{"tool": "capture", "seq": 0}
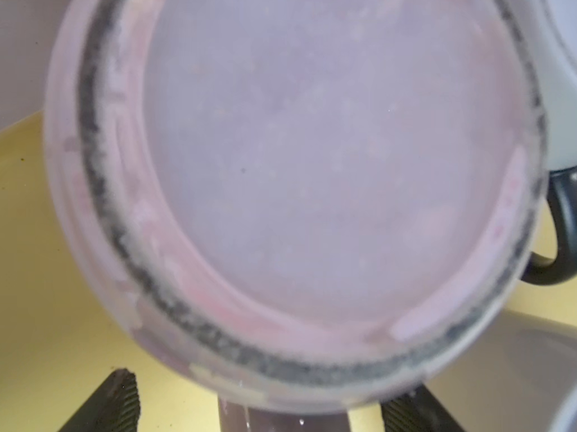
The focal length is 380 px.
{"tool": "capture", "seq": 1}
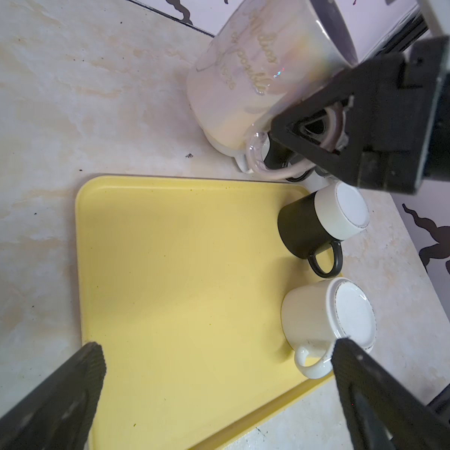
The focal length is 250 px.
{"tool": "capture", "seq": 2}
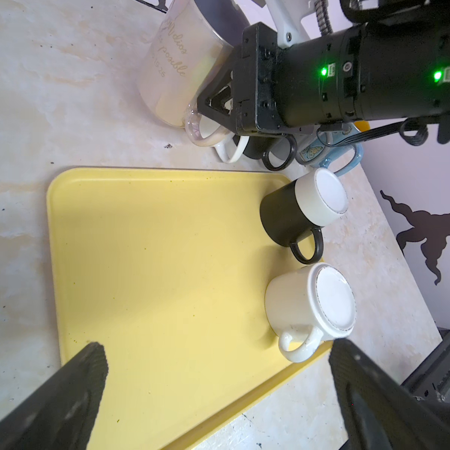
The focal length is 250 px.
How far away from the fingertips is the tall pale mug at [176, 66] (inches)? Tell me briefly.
It measures 9.9in.
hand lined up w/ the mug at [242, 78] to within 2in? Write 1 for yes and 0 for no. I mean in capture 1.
0
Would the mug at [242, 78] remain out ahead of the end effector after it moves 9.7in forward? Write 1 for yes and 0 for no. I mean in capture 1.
0
